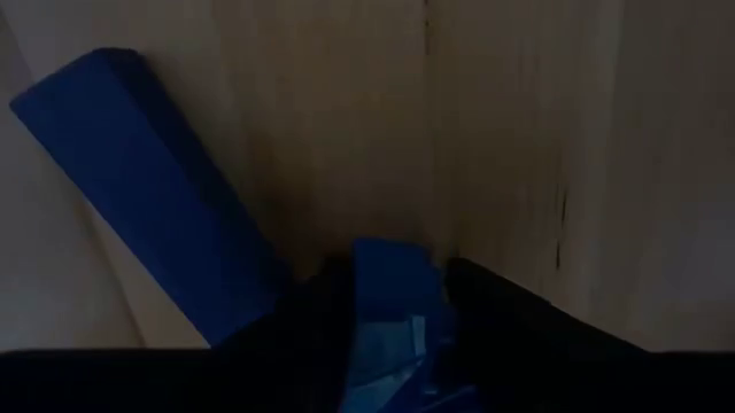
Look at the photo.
Toward the blue bar at (149, 188): must the small blue block at (391, 301) shift left or right in the frame? Return JSON.
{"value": "left"}
Vertical direction only, in the image: which way is the small blue block at (391, 301) from the blue bar at (149, 188), up or down? Return JSON.
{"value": "down"}
